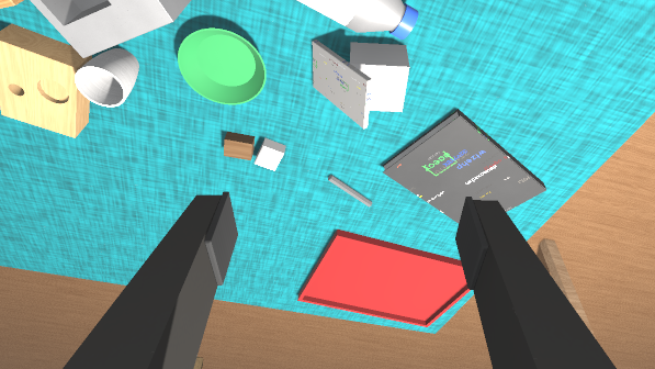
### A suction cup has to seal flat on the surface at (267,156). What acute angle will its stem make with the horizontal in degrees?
89

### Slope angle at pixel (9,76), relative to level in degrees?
0

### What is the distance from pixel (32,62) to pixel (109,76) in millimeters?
69

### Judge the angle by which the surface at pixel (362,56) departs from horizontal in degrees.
90

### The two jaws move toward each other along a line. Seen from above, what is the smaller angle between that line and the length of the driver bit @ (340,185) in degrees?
43

